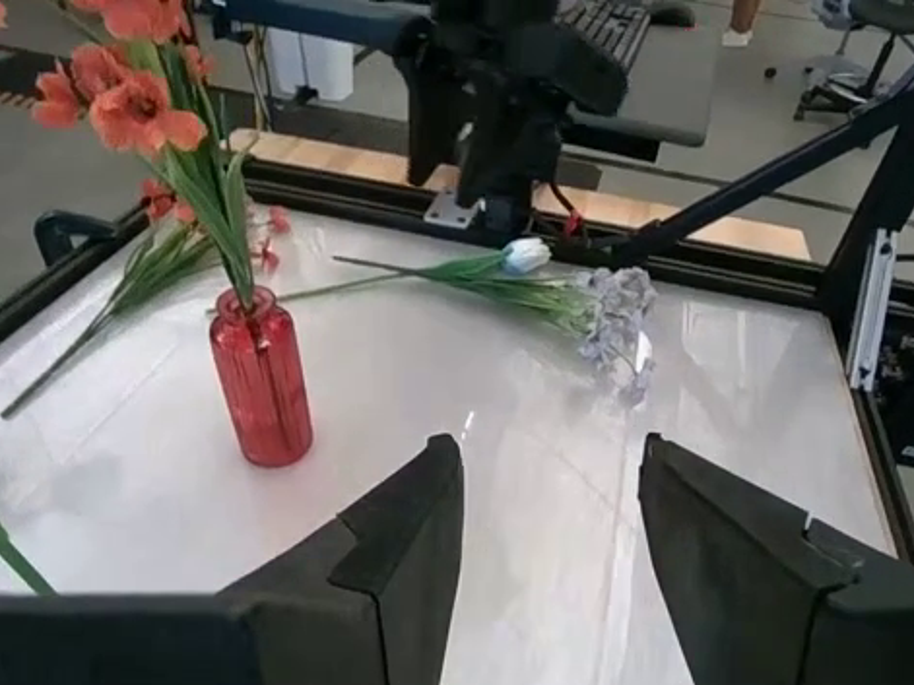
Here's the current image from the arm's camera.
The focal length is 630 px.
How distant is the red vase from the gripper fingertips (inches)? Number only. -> 12.5
